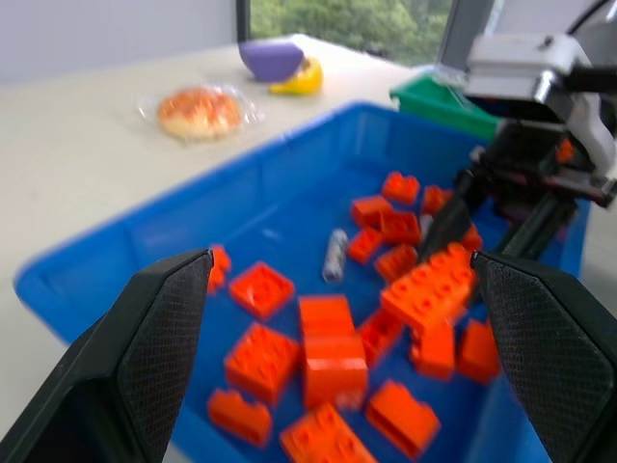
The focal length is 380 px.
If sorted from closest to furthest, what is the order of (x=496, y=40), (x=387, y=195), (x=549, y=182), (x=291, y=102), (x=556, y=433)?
(x=556, y=433), (x=496, y=40), (x=549, y=182), (x=387, y=195), (x=291, y=102)

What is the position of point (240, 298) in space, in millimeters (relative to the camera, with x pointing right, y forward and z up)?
(-46, 249, -40)

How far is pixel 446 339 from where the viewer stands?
0.22m

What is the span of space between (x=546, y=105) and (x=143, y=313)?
0.17 meters

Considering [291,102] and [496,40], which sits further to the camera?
[291,102]

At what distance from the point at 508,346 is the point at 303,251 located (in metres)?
0.22

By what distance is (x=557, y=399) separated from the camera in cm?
6.8

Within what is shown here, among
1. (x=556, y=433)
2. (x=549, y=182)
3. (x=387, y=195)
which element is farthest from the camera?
(x=387, y=195)

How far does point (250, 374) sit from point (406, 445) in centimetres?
8.5

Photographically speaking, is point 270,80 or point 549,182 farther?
point 270,80

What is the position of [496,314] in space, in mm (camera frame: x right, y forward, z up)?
(45, 91, -19)

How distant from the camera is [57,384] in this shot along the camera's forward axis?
0.183 ft

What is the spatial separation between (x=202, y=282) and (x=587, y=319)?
0.264 ft

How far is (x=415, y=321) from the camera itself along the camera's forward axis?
7.51 inches

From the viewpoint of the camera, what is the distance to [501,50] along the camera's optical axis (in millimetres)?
162

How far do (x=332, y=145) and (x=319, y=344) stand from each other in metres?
0.24

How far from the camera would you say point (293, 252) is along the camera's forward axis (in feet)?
0.98

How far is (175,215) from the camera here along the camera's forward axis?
247mm

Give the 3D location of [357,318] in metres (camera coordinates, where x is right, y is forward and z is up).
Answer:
(0.030, 0.250, -0.054)

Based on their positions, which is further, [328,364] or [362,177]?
[362,177]

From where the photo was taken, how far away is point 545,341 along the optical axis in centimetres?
7.2

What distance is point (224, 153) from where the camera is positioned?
16.69 inches

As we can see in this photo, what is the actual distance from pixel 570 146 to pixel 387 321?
0.445ft
